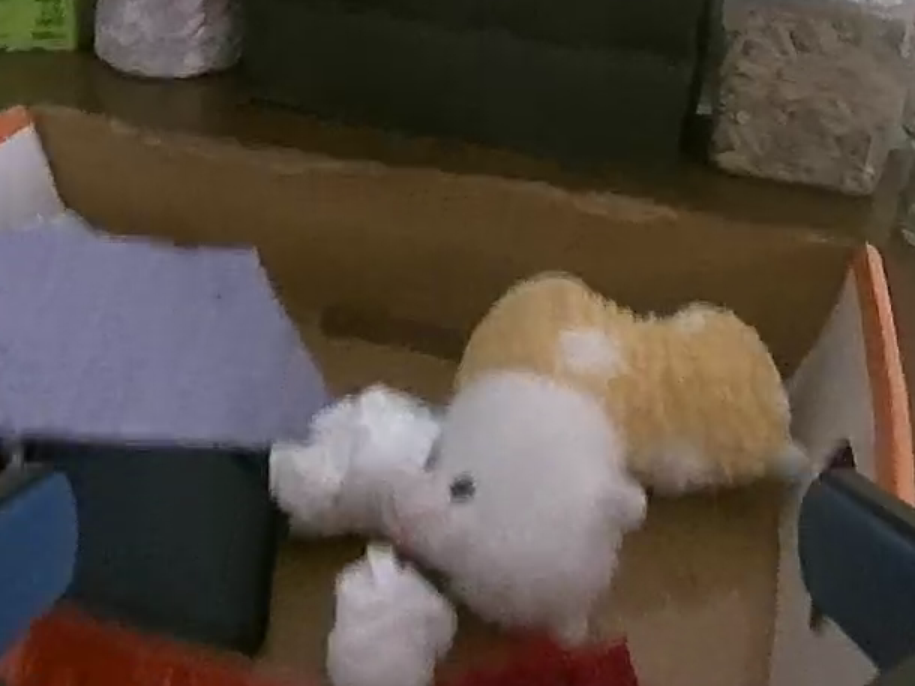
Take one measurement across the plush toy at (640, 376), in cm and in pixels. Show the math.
Real size ≈ 10.7 cm
Edges: (494, 305), (802, 455)
Size in pixels = √((802 − 494)² + (455 − 305)²) = 343 px
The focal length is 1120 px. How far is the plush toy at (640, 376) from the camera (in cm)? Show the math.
Distance = focal length × real size ÷ size in pixels = 1120 × 10.7 ÷ 343 = 34.9 cm
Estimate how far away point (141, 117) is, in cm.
63.6
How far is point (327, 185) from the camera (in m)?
0.411
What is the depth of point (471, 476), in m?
0.289
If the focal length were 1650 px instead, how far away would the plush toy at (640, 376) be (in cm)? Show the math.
Distance = focal length × real size ÷ size in pixels = 1650 × 10.7 ÷ 343 = 51.5 cm
